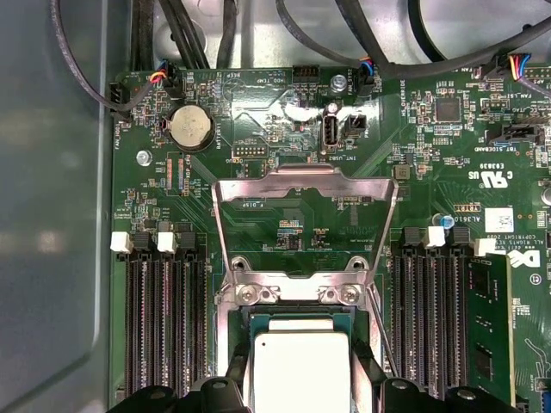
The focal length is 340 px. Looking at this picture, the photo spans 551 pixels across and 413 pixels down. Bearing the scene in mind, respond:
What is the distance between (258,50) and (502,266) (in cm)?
15.3

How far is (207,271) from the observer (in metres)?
0.162

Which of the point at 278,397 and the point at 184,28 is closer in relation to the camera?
the point at 278,397

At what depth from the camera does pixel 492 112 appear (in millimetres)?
161

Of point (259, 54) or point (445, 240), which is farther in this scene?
point (259, 54)

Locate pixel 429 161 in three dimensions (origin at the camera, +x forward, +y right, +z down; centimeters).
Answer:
(16.1, 7.3, -2.4)

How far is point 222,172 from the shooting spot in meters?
0.164

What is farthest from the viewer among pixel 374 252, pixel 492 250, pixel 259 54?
pixel 259 54

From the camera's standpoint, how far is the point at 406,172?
16.0 cm

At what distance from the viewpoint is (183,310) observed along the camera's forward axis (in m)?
0.160

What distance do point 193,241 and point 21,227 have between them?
60mm

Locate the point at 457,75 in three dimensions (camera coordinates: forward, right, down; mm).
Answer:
(162, 88, -65)

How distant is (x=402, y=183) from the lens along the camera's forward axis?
0.160 metres

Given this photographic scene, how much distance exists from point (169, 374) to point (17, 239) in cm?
8.9

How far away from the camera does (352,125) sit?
0.157 m

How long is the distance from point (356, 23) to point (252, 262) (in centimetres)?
10.8

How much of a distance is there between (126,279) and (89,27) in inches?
4.54

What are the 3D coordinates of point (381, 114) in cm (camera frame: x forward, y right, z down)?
(16.3, 5.1, -4.6)

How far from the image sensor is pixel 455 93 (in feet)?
0.532

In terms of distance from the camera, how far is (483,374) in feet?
0.459

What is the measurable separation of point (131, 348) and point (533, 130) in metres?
0.208

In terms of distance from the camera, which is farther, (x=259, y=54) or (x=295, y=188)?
(x=259, y=54)

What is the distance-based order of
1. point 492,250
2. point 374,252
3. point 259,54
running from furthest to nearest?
point 259,54 > point 374,252 > point 492,250
